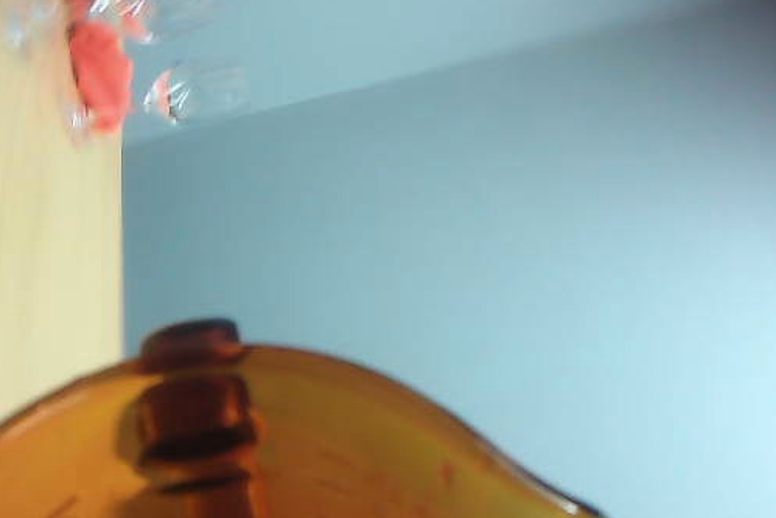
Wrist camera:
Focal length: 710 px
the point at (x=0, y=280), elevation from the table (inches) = 0.0
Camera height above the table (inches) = 12.7
